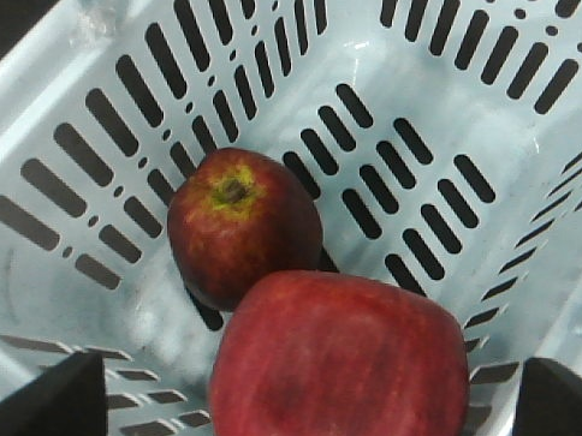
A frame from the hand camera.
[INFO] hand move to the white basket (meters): 0.092 to the right, 0.009 up, 0.247 forward
